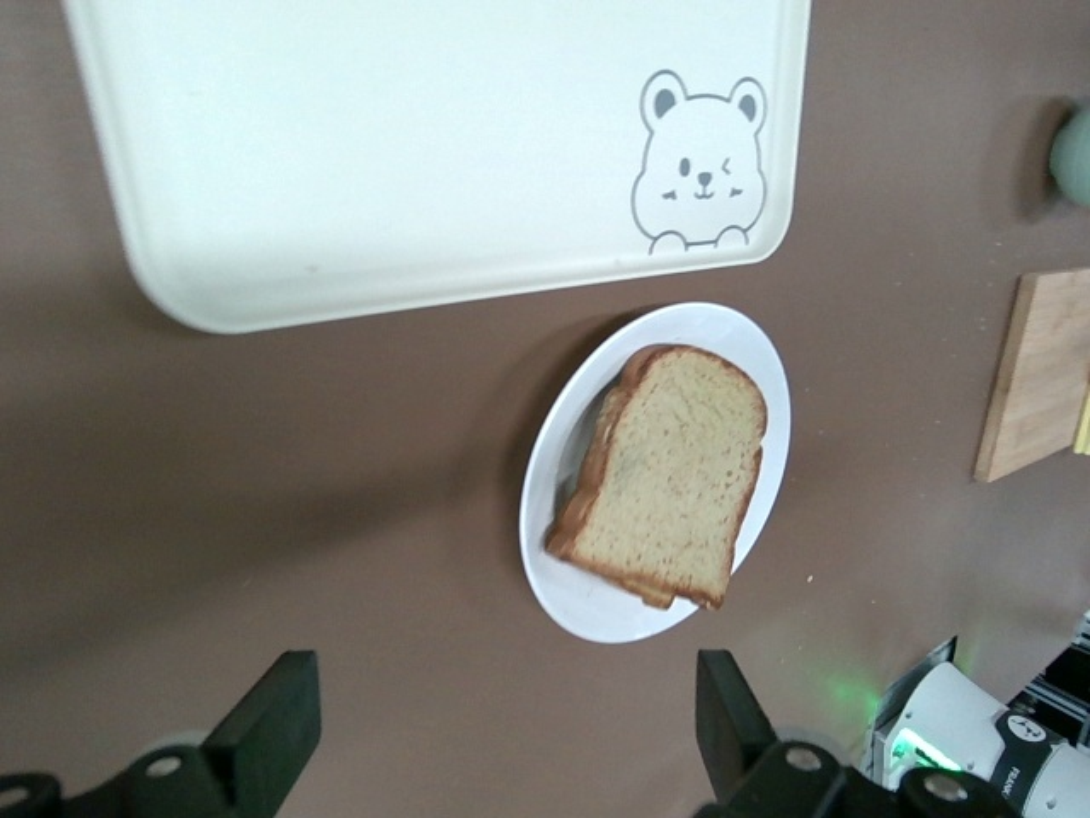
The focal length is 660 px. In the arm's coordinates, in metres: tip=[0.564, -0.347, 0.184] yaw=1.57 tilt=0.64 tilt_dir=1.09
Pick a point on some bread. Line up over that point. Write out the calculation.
Bread: at (653, 515)
Where the gripper would land: (310, 437)
Error right in the picture ~ 0.166 m
Error up in the picture ~ -0.071 m
Picture right, in the arm's axes = (cos(yaw), sin(yaw)) = (cos(1.57), sin(1.57)) = (0.001, 1.000)
Picture up, in the arm's axes = (-sin(yaw), cos(yaw)) = (-1.000, 0.001)
Move = error right * picture right + error up * picture up = 0.166 * (0.001, 1.000) + (-0.071) * (-1.000, 0.001) = (0.071, 0.166) m
Target = tip + move = (0.564, -0.347) + (0.071, 0.166) = (0.635, -0.181) m
Distance to move = sqrt(0.071**2 + 0.166**2) = 0.181 m
Lined up to begin with (within 0.02 m)? 0.181 >= 0.02, so no
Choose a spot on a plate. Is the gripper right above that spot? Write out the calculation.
Plate: at (591, 609)
Where the gripper would land: (310, 437)
Error right in the picture ~ 0.148 m
Error up in the picture ~ -0.148 m
Picture right, in the arm's axes = (cos(yaw), sin(yaw)) = (cos(1.57), sin(1.57)) = (0.001, 1.000)
Picture up, in the arm's axes = (-sin(yaw), cos(yaw)) = (-1.000, 0.001)
Move = error right * picture right + error up * picture up = 0.148 * (0.001, 1.000) + (-0.148) * (-1.000, 0.001) = (0.148, 0.148) m
Target = tip + move = (0.564, -0.347) + (0.148, 0.148) = (0.712, -0.199) m
Distance to move = sqrt(0.148**2 + 0.148**2) = 0.209 m
Lined up (within 0.02 m)? 0.209 >= 0.02, so no
